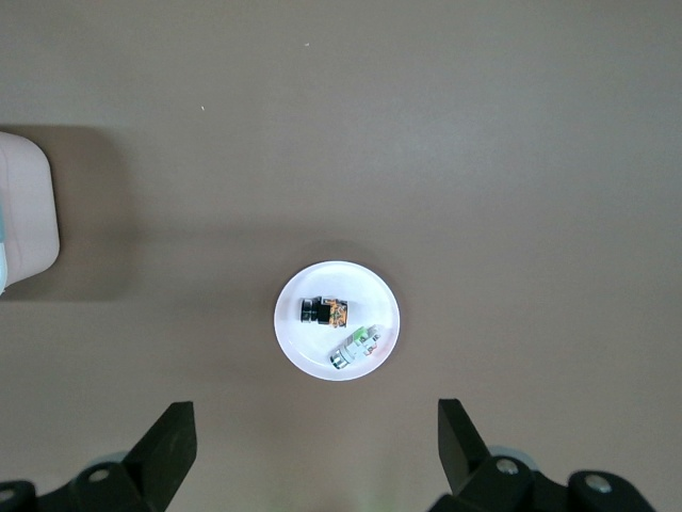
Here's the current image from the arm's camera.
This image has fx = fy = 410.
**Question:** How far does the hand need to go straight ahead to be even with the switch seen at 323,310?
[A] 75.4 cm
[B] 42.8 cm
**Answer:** B

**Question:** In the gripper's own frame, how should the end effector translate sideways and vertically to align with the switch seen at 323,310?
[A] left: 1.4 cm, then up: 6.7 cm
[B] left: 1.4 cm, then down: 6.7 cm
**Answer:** B

